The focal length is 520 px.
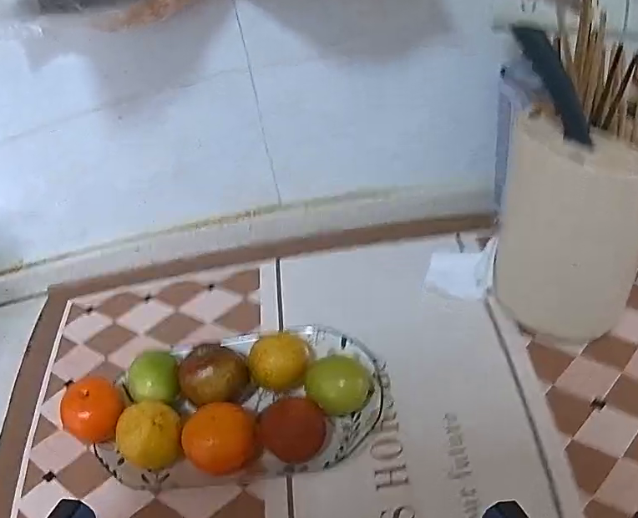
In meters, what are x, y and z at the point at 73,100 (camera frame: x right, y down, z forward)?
(-0.263, -0.187, 0.508)

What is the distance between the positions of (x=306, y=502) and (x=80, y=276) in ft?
1.466

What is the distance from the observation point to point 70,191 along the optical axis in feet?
1.912

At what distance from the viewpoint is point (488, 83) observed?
0.551 meters

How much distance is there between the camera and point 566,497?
362 millimetres

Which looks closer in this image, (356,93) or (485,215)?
(356,93)

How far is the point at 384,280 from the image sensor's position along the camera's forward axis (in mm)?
584

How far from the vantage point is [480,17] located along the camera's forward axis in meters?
0.499

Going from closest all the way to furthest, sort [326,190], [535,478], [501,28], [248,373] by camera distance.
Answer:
1. [535,478]
2. [248,373]
3. [501,28]
4. [326,190]

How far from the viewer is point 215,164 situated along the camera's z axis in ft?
1.943

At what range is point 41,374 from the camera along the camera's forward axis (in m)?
0.541

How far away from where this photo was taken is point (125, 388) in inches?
18.85

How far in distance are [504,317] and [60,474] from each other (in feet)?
1.594

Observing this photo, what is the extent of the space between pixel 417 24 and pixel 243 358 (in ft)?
1.270

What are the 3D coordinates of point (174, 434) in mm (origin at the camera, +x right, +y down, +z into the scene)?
(-121, 144, 401)

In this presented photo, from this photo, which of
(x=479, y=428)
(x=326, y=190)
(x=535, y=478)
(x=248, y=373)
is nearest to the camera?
(x=535, y=478)

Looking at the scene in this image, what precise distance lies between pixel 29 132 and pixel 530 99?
539 millimetres

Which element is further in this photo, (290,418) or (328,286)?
(328,286)

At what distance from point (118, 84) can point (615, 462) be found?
61.3 cm

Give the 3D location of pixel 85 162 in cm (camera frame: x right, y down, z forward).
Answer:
(-27.0, -12.4, 56.1)

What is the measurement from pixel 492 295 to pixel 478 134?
7.82 inches

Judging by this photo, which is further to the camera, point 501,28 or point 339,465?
point 501,28

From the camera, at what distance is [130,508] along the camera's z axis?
1.313 feet
